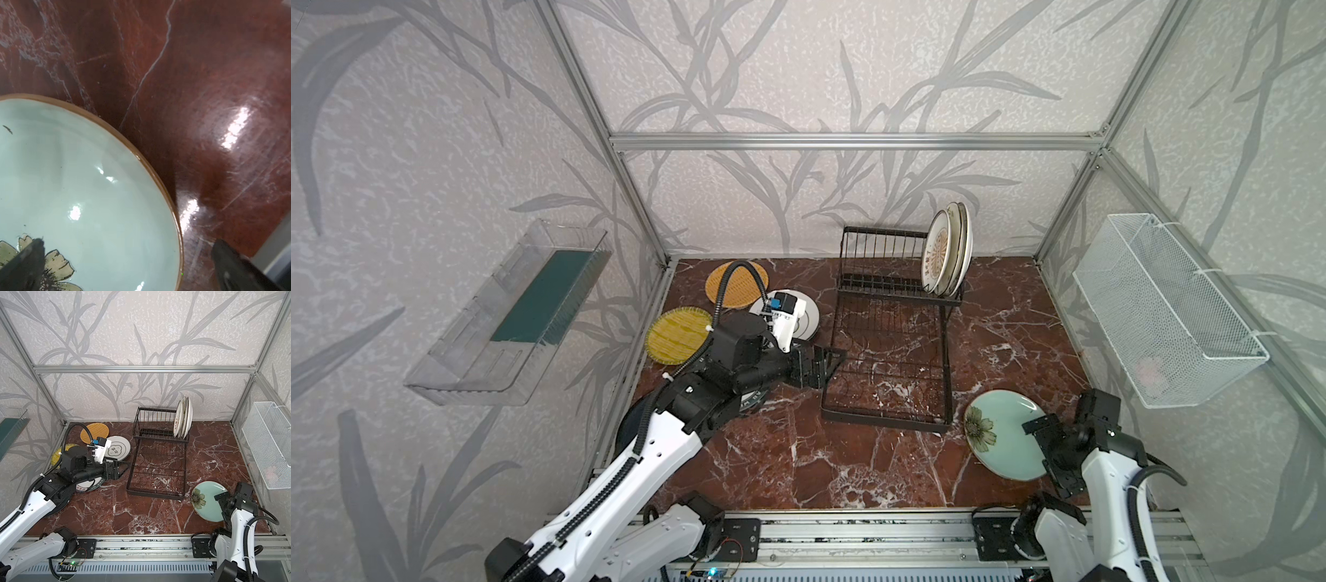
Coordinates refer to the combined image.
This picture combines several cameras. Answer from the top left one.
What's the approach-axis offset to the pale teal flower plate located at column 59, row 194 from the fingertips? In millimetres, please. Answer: 43
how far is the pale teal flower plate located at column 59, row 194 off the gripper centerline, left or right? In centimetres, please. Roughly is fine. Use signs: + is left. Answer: +6
